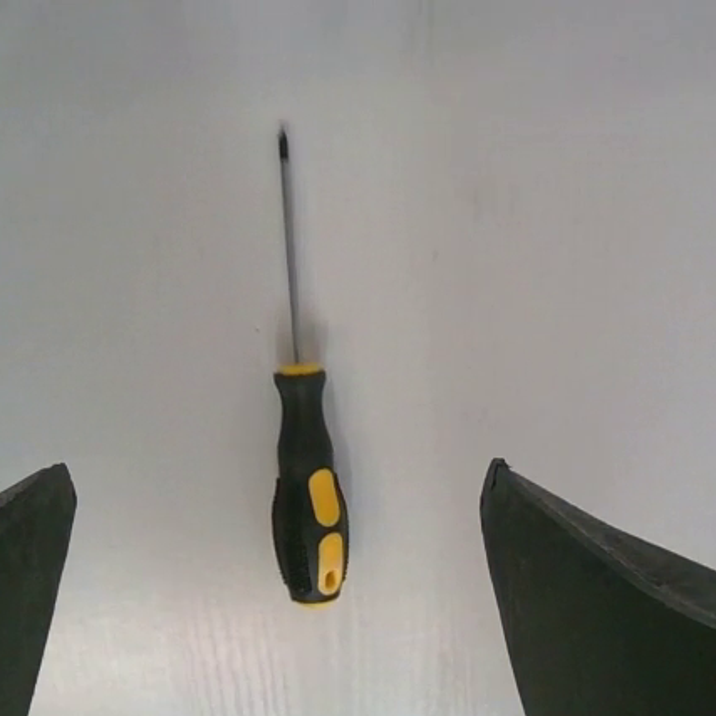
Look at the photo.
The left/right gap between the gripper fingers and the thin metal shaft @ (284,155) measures 0.1 inches to the right.
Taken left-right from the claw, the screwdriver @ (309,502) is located 0.4 inches to the right.
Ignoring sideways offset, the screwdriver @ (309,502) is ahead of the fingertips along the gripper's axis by 1.8 inches.
